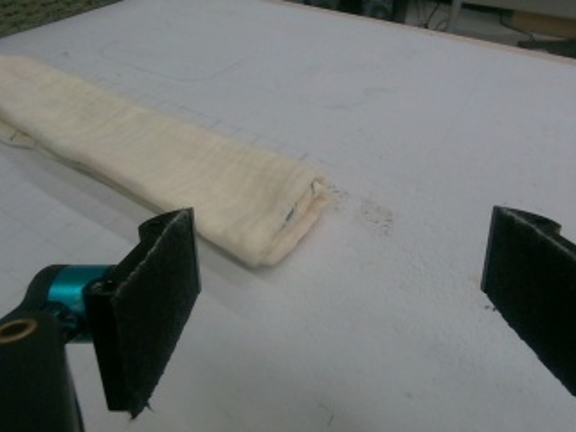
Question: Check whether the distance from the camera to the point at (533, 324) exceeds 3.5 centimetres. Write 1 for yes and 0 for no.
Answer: 1

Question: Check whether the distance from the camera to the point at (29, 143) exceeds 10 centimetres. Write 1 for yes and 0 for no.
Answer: 1

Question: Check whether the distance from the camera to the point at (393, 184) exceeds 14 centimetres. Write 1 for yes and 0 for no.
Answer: 1

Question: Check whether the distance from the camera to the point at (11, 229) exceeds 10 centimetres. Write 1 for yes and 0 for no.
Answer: 1

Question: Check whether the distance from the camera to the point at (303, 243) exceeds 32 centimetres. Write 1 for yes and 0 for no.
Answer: 0

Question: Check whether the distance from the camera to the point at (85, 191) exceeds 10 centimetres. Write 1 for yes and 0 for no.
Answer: 1

